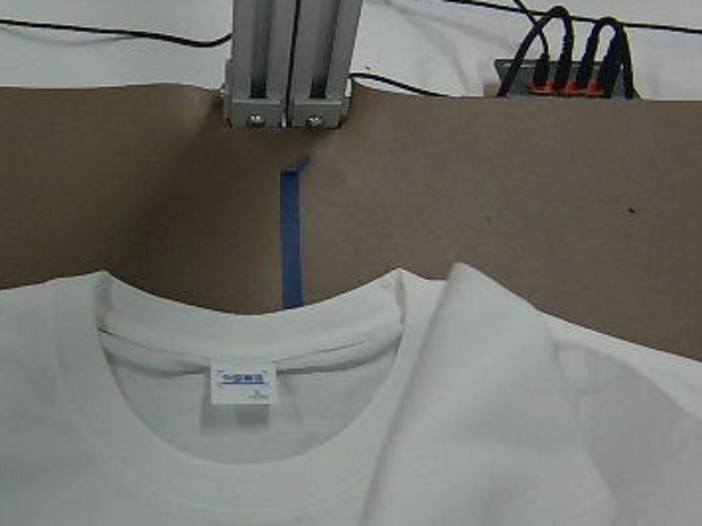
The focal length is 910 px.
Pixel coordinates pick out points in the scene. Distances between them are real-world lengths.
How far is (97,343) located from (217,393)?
63mm

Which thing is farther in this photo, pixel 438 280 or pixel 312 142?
pixel 312 142

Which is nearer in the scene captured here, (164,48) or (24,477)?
(24,477)

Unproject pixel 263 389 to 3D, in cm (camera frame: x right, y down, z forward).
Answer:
(-4.1, 5.9, 42.4)

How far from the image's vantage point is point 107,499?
1.284 feet

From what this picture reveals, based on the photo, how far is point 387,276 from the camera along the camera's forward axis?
0.467 metres

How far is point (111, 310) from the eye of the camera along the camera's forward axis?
43.7 centimetres

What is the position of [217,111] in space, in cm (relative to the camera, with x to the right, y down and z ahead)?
(-7.5, -8.6, 50.7)

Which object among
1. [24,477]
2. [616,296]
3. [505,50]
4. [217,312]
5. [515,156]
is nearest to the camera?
[24,477]

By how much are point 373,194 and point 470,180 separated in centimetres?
5.5

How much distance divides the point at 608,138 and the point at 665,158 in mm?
33

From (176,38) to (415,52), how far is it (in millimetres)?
181

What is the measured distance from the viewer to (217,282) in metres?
0.453

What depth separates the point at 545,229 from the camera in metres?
0.496

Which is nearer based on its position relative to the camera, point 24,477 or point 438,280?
point 24,477

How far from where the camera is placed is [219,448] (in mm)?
410

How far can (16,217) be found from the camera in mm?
457

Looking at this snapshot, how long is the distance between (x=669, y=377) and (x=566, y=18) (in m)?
0.264

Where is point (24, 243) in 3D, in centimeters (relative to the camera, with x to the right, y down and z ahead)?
(-16.6, -1.0, 45.1)

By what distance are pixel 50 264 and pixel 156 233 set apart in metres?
0.056

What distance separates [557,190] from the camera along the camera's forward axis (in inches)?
20.10

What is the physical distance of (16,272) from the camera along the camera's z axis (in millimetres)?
442

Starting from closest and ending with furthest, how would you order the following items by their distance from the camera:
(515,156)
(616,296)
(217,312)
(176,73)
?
(217,312)
(616,296)
(515,156)
(176,73)
